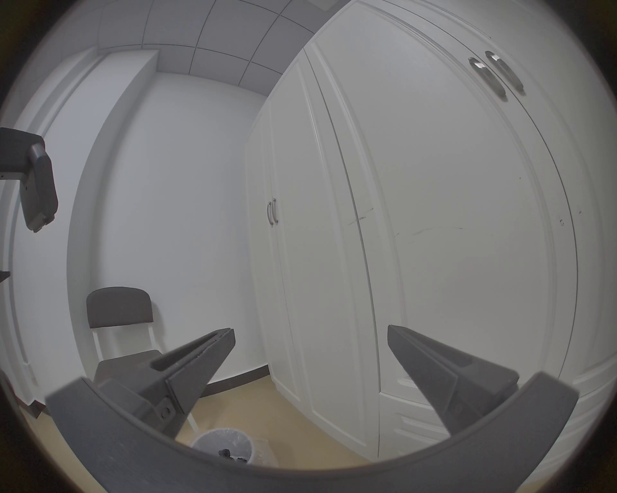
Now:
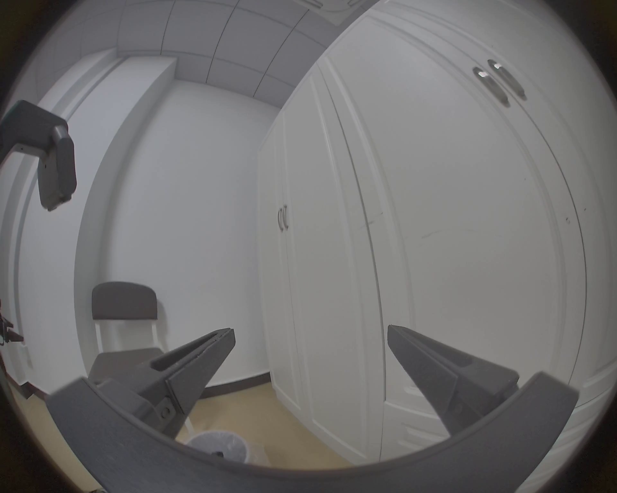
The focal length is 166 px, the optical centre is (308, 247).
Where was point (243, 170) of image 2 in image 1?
[230, 163]
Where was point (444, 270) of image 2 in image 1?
[436, 269]
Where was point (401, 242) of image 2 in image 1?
[393, 239]
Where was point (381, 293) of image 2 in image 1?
[373, 290]
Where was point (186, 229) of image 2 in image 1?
[175, 228]
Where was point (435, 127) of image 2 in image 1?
[429, 119]
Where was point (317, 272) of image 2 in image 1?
[308, 269]
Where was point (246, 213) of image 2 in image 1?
[235, 207]
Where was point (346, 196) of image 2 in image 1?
[336, 191]
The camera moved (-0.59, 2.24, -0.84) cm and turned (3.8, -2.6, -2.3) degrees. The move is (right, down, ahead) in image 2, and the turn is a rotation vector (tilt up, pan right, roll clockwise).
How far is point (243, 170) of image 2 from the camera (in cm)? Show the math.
Match in image 1: (230, 163)
Lens distortion: too large to triangulate
Estimated depth ≈ 130.8 cm
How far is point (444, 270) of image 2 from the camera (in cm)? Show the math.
Match in image 1: (436, 269)
Lens distortion: too large to triangulate
Estimated depth ≈ 23.5 cm
